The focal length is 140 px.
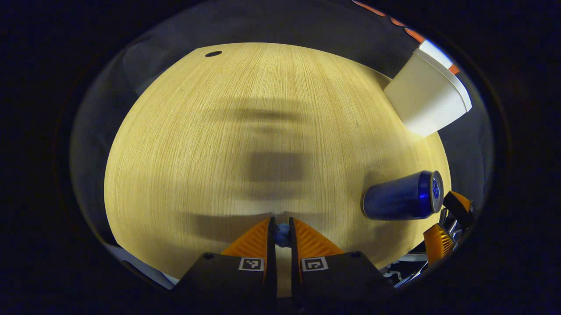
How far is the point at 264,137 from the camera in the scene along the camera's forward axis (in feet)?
0.619

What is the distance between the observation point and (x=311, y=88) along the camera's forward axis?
23.6 centimetres

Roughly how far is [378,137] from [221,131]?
283 millimetres

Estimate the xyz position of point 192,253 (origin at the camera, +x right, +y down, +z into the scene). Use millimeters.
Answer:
(-122, 148, 125)

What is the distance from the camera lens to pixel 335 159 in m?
0.194

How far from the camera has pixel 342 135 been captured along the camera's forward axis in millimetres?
209

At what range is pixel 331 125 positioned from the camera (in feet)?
0.696

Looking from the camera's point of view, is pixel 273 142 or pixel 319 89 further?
pixel 319 89

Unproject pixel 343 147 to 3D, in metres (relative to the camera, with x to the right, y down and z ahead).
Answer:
(0.100, -0.023, 0.202)

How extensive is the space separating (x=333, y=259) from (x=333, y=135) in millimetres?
194

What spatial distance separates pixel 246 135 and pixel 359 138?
7.34 inches

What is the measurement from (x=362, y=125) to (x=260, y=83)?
8.34 inches

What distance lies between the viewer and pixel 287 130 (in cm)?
19.7

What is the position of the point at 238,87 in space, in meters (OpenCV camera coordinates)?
(-0.074, -0.150, 0.212)

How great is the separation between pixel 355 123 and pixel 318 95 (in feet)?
0.300

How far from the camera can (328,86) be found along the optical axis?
0.246m

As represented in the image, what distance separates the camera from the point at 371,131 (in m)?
0.226

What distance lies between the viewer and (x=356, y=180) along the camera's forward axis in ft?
0.619

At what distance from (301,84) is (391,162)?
25.0cm
